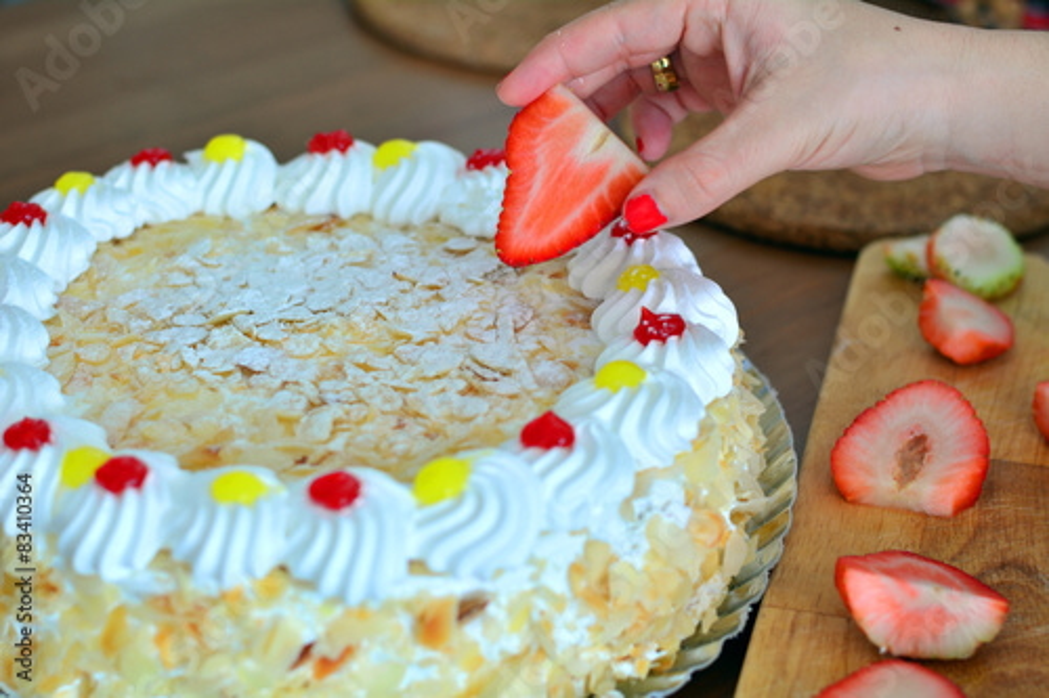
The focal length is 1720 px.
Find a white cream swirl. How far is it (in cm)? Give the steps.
Pixel: (640, 416)
Endpoints: (561, 397), (697, 426)
Apparent span = √((697 - 561)² + (426 - 397)²) = 139 px
Real span ≈ 3.9 cm
Depth = focal length · real span / apparent span = 1720 · 3.9 / 139 = 48.3 cm
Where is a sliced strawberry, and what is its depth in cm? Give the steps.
Pixel: (561, 179)
Endpoints: (529, 263), (586, 107)
Apparent span = √((586 - 529)² + (263 - 107)²) = 166 px
Real span ≈ 5.1 cm
Depth = focal length · real span / apparent span = 1720 · 5.1 / 166 = 52.8 cm
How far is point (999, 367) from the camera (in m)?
0.611
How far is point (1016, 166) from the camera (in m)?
0.570
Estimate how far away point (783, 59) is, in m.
0.518
